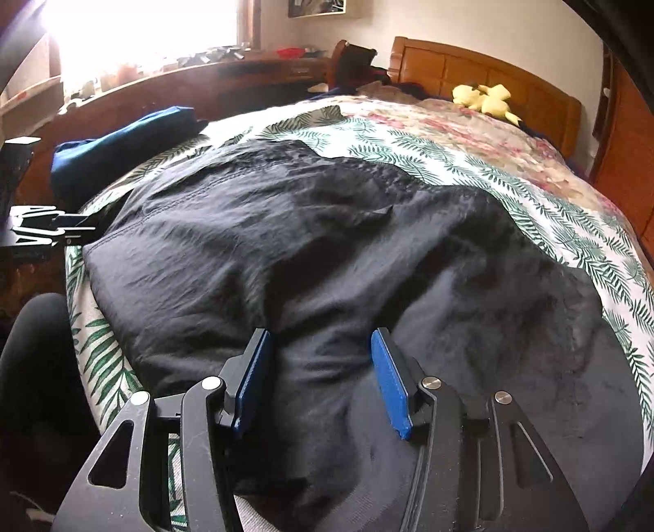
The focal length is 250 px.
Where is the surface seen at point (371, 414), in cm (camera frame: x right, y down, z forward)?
(2.2, 6.0, 9.2)

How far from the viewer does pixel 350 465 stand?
78 mm

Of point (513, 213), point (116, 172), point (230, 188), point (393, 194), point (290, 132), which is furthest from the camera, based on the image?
point (290, 132)

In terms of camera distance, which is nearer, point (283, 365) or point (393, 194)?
point (283, 365)

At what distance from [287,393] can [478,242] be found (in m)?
0.168

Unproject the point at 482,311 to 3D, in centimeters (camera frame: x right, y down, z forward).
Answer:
(9.6, 2.4, 12.4)

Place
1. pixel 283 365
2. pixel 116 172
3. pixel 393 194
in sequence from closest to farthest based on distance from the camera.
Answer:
pixel 283 365 → pixel 393 194 → pixel 116 172

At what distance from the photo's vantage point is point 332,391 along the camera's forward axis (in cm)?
10.1

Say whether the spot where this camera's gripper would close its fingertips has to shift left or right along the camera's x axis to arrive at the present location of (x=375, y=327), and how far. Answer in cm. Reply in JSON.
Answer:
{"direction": "right", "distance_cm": 2.6}

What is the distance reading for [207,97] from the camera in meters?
0.942

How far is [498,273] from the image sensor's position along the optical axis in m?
0.147

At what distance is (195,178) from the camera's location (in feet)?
0.696

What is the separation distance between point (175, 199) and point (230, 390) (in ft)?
0.598

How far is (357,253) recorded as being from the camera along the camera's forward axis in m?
0.157

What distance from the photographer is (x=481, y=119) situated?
0.978 m

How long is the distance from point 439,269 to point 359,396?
9.4 centimetres

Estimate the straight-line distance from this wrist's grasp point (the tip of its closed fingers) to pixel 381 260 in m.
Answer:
0.060

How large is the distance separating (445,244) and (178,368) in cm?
17.6

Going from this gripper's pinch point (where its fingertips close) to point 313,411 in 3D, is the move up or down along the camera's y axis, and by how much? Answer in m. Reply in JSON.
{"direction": "down", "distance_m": 0.022}

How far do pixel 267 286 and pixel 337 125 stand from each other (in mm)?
570

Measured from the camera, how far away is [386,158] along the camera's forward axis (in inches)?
15.58

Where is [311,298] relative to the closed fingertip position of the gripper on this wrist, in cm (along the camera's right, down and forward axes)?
(-0.5, -2.2, 0.1)

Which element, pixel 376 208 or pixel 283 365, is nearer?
pixel 283 365

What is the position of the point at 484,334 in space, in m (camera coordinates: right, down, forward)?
(0.092, 0.035, 0.115)

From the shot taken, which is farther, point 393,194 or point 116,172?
point 116,172

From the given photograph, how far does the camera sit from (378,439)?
0.084 meters
